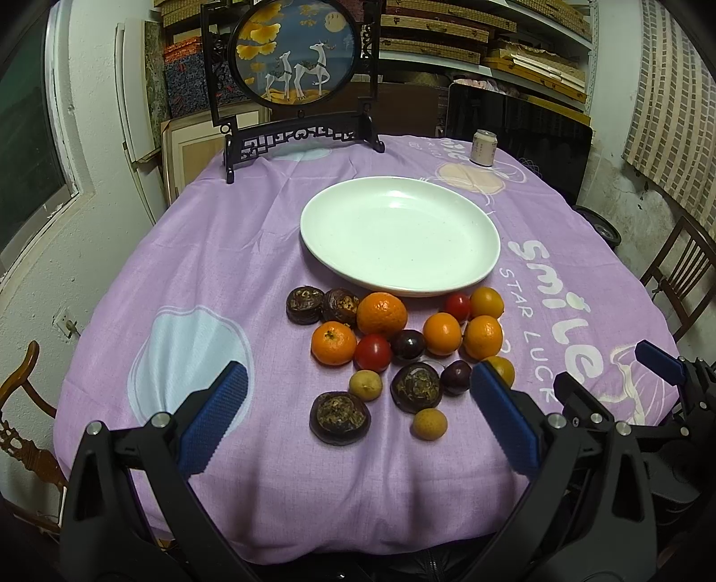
Check: the can seen at (x=483, y=148) nearer than 10 in to camera? Yes or no? Answer: No.
The spot at (x=255, y=227) or the black stand seen at (x=296, y=81): which one is nearer the camera? Answer: spot at (x=255, y=227)
Please tell me the depth of the empty white plate seen at (x=398, y=237) as seen from the camera. I need it in inches. Leave out the unit. Answer: 14.0
Tell me the distance from the viewpoint to the spot at (x=388, y=78). I need it in inches. Leave out the unit. Answer: 42.8
Pick the nearer of the spot at (x=336, y=518) and the spot at (x=163, y=191). Answer: spot at (x=336, y=518)
In terms of distance to the camera, which is greater: the spot at (x=274, y=422) or the spot at (x=245, y=181)? Answer: spot at (x=245, y=181)
distance camera the spot at (x=373, y=97)
I need it in inches. Leave out the unit. Answer: 23.0
Work out how far the can seen at (x=483, y=148) is from the empty white plate seen at (x=398, y=237). I need it in inches. Leave out the unit. Answer: 17.7
